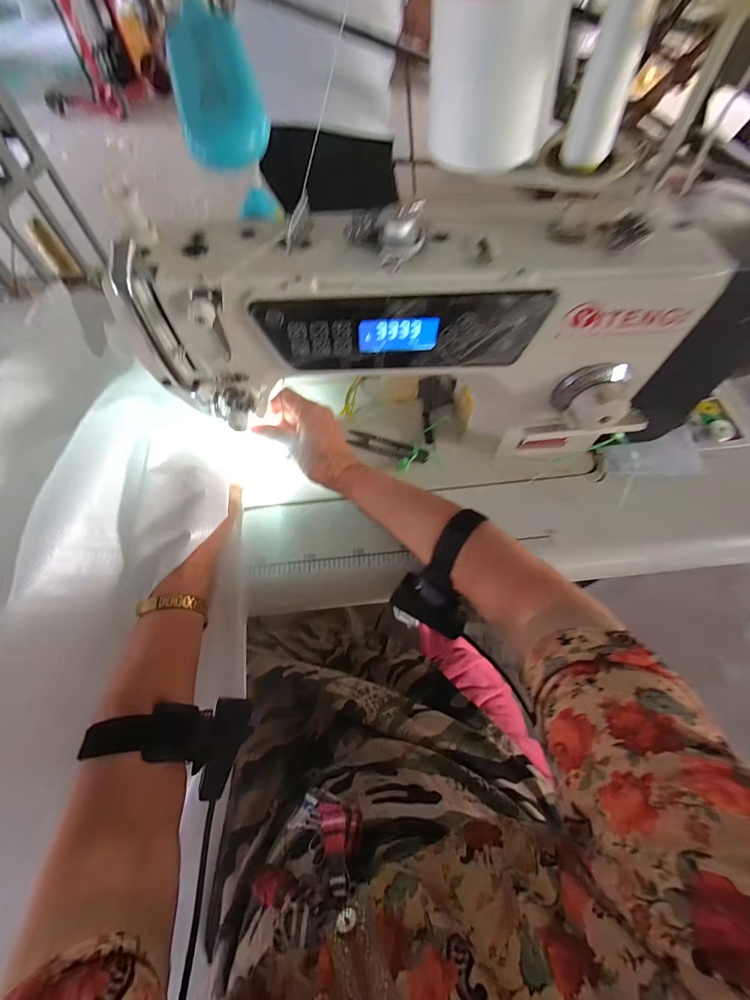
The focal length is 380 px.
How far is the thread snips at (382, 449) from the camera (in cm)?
43.7
